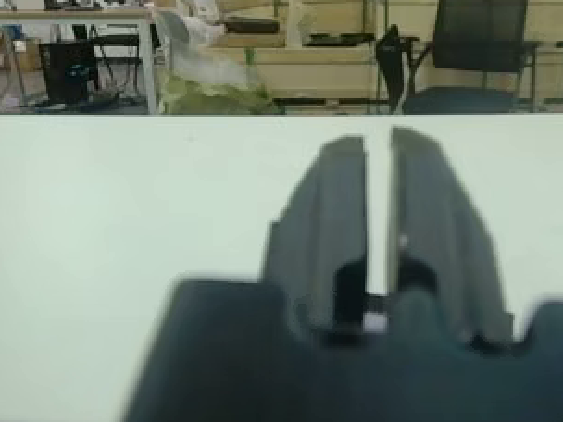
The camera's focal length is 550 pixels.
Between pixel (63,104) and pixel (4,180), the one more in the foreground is pixel (4,180).
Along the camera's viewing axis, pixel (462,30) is 7.5 ft out.
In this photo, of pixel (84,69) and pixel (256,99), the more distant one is pixel (84,69).
